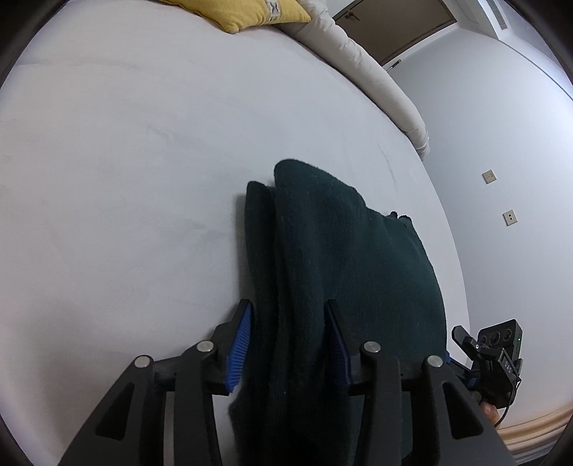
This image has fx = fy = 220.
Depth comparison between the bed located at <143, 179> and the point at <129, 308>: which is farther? bed located at <143, 179>
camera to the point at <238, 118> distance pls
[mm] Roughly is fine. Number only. 177
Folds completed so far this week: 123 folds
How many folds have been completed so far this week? 123 folds
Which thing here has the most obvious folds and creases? the dark green cloth
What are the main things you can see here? dark green cloth, white padded surface, yellow cushion, black grippers, wall outlets
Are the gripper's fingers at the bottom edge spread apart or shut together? spread apart, open
